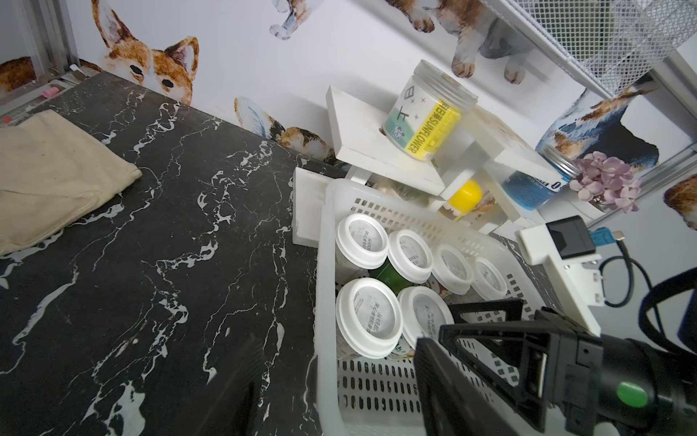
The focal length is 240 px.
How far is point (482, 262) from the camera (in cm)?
39.6
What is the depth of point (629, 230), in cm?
60.5
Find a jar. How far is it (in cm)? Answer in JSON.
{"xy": [432, 103], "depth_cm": 28.0}
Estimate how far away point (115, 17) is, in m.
0.372
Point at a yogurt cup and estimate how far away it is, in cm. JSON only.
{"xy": [369, 312], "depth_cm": 23.9}
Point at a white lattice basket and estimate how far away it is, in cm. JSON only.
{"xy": [606, 40], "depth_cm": 30.4}
